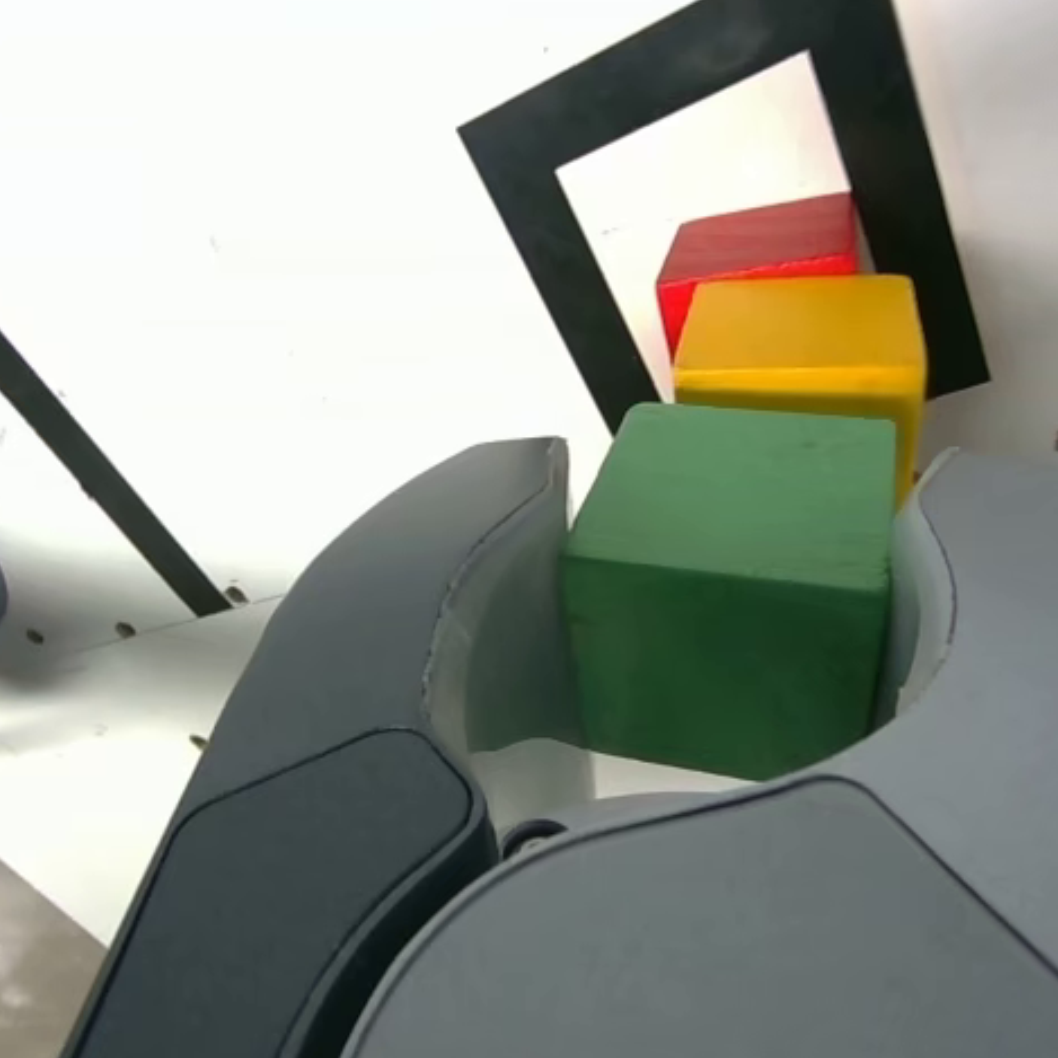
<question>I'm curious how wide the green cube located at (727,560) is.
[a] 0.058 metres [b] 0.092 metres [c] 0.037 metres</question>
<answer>c</answer>
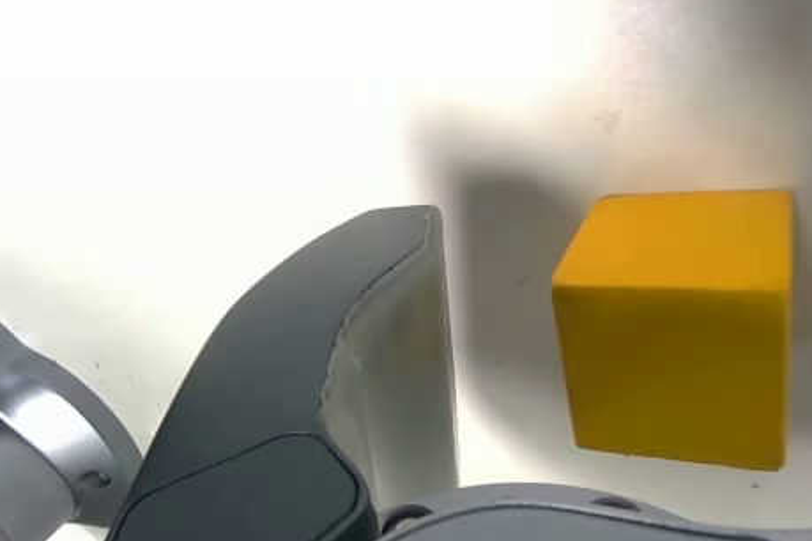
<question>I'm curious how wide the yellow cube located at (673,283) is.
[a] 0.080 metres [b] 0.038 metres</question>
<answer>b</answer>
